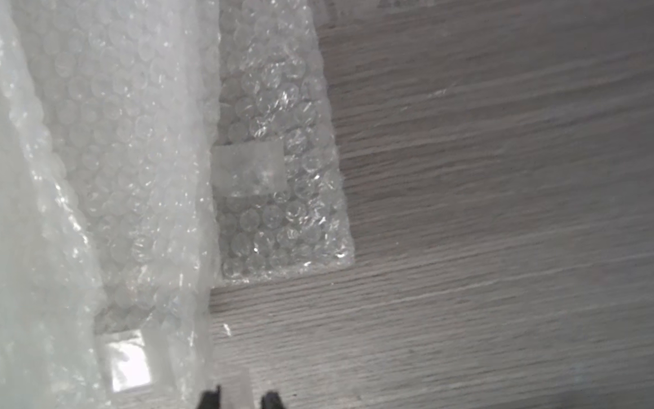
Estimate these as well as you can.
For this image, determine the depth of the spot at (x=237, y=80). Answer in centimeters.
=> 15.7 cm
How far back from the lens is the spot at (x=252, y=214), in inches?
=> 6.4 in
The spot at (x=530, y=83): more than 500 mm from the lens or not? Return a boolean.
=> False
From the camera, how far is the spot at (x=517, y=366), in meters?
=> 0.191 m
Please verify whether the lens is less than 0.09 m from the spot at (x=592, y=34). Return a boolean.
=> False
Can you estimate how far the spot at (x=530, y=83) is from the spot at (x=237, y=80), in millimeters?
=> 131 mm
